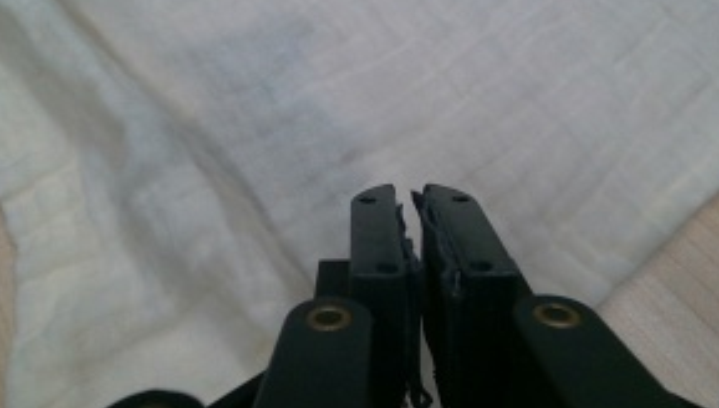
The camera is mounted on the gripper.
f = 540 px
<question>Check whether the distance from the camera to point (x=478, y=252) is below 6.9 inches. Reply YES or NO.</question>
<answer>YES.</answer>
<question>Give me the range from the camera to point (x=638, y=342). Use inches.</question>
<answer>4.6 inches.</answer>
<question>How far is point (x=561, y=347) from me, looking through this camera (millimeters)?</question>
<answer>63 millimeters.</answer>
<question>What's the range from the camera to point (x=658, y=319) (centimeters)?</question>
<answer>11.9 centimeters.</answer>
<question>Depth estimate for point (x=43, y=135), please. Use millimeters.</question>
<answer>140 millimeters.</answer>
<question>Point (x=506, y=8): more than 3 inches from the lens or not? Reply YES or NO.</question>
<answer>YES.</answer>
